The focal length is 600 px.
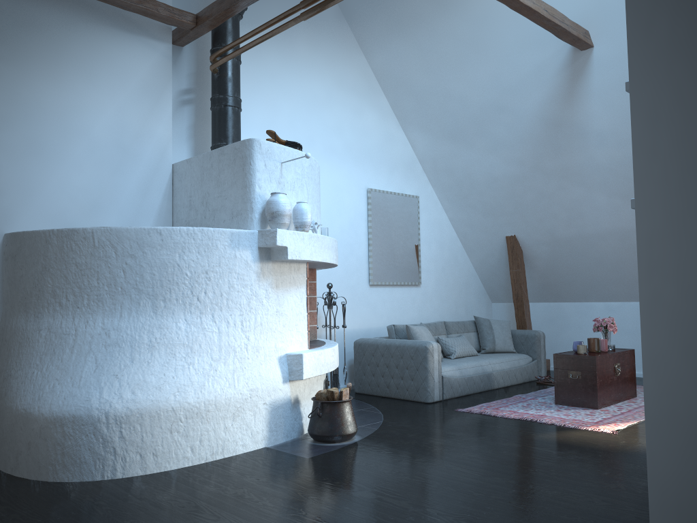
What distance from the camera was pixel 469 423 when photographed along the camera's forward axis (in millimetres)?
5082

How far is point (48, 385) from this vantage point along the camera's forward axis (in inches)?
150

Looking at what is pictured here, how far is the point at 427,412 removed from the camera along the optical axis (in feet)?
18.3

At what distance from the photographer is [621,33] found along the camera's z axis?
573cm

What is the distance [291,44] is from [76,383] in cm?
446

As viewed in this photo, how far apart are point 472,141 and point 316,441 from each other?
4452 mm

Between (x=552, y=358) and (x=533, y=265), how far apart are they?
1365 mm

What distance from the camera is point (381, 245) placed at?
752 cm

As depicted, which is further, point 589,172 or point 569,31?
point 589,172

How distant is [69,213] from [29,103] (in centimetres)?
87

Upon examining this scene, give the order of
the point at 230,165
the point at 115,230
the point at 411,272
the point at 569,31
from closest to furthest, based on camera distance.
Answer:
the point at 115,230, the point at 230,165, the point at 569,31, the point at 411,272

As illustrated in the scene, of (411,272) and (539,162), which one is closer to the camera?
(539,162)

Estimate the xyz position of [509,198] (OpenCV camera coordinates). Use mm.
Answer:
(2063, -807, 7736)

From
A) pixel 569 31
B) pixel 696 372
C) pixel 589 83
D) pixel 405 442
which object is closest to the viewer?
pixel 696 372

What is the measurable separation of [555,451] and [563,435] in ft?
1.71

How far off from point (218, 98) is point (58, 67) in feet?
4.38

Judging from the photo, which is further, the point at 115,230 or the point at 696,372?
the point at 115,230

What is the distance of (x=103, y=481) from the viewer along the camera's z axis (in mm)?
3620

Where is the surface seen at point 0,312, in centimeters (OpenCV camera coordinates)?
(-254, 37, 441)

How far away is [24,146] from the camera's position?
4.58 metres

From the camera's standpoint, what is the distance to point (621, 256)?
7.37 meters

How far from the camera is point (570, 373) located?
5.76 metres

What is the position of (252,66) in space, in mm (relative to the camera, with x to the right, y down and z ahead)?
(-1004, -2048, 6340)
